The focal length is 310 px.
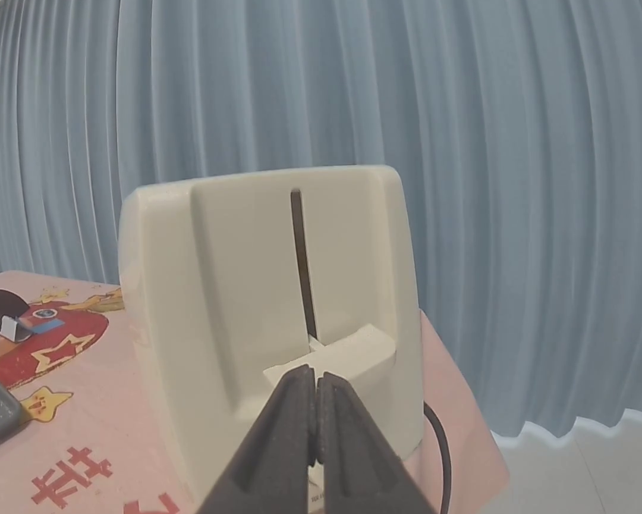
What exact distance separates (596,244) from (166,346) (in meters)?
1.021

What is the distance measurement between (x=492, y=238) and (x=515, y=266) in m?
0.106

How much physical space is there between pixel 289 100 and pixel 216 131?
0.277 meters

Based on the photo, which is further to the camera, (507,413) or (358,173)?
(507,413)

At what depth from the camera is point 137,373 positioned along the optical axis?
25.5 cm

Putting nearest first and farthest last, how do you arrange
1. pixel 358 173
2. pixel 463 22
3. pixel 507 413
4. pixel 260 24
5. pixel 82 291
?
pixel 358 173 → pixel 82 291 → pixel 463 22 → pixel 260 24 → pixel 507 413

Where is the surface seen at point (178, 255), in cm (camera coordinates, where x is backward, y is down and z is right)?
(-9.1, 0.0, -4.4)

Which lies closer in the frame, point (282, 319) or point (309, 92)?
point (282, 319)

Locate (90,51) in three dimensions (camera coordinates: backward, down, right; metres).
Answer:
(-1.043, -0.940, -1.103)

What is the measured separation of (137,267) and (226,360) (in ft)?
0.141

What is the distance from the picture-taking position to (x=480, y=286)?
87.1 cm

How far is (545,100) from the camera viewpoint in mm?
670

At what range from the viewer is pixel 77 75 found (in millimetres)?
1102

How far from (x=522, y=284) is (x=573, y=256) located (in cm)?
17.3

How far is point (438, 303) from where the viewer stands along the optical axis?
0.928 m

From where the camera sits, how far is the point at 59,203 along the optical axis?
1340 mm

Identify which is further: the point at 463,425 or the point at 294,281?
the point at 463,425

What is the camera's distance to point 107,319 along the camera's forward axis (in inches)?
15.10

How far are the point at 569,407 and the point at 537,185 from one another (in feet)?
2.511

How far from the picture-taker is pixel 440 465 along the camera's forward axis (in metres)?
0.199

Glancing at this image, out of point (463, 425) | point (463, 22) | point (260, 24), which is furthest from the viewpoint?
point (260, 24)

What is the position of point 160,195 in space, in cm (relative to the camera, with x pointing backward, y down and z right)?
(-8.9, -1.8, -5.0)

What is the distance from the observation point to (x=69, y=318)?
0.388 m
